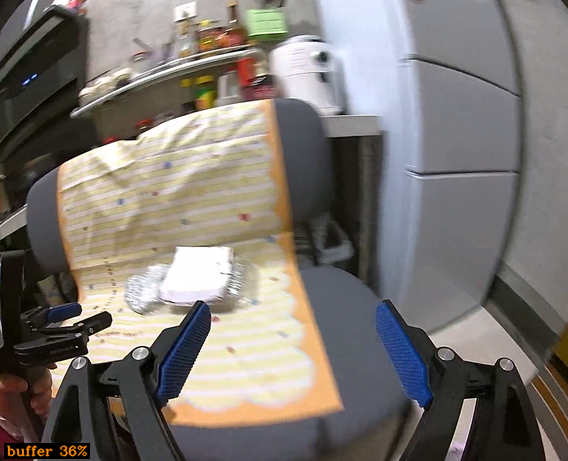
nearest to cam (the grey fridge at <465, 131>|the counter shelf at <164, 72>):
The grey fridge.
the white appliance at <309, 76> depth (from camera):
64.1 cm.
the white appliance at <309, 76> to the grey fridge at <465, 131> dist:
48.3 cm.
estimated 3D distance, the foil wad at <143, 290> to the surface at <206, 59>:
76.5 cm.
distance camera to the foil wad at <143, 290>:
41.1 cm.
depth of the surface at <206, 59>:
65.8 cm.
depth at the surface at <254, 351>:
30.4 cm.
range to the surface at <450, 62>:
35.7 cm.
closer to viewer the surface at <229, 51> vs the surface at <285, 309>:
The surface at <285, 309>.
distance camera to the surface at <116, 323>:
35.7 cm.
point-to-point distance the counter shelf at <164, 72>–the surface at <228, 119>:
50.8 cm.
